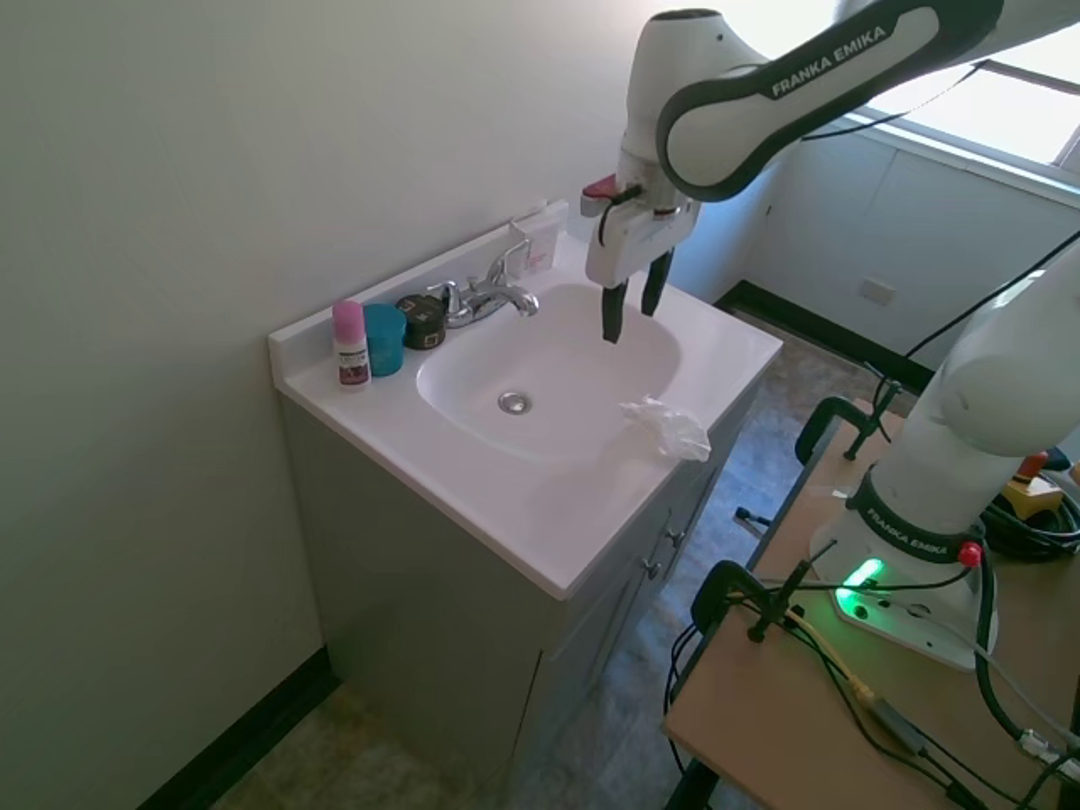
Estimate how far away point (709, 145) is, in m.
0.547
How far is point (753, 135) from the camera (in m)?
0.534
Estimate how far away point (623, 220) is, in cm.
68.0
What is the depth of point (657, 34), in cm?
61.5
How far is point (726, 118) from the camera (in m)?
0.535
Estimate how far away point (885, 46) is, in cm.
47.4
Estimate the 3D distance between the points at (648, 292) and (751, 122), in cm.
33.3
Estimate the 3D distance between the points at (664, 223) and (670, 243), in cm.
3.9
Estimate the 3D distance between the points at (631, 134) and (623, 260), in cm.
12.7
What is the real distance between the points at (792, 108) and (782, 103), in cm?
0.9
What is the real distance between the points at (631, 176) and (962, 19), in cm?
31.0
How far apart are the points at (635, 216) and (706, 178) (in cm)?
13.3
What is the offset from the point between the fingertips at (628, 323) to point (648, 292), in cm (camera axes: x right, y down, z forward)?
2.7, -4.0, 0.8
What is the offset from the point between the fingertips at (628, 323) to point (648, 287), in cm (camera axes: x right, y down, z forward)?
2.7, -4.6, 0.5
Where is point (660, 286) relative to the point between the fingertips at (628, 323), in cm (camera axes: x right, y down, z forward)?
4.1, -4.7, 0.0
